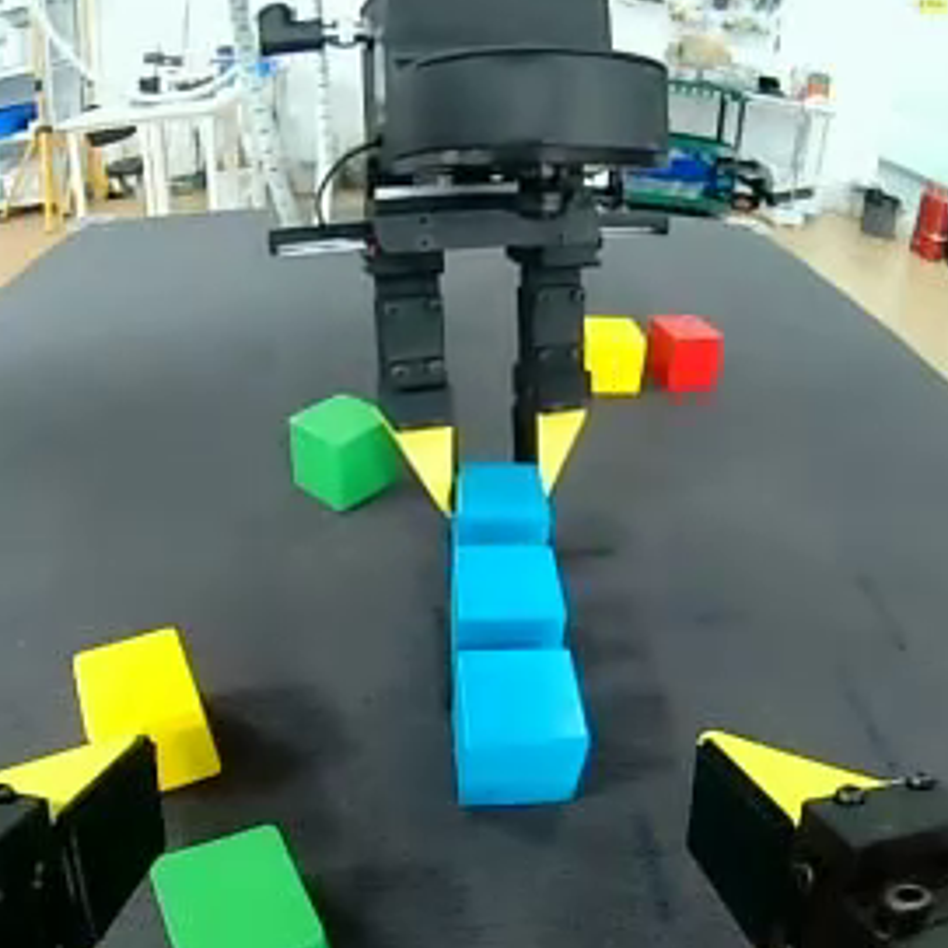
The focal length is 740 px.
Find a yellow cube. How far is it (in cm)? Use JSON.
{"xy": [138, 694], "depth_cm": 16.5}
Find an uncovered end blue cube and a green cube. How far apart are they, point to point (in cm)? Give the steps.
Uncovered end blue cube: at (519, 718), depth: about 16.8 cm
Green cube: at (239, 914), depth: about 12.3 cm
Difference in the image plane: about 6.4 cm
Depth difference = 16.8 - 12.3 = 4.5 cm
Total distance = sqrt(difference in the image plane^2 + depth difference^2) = sqrt(6.4^2 + 4.5^2) = 7.8 cm
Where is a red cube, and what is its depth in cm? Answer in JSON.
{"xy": [683, 344], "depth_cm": 36.0}
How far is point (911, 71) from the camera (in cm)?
364.2
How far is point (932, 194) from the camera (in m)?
3.56
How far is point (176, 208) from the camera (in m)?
3.35
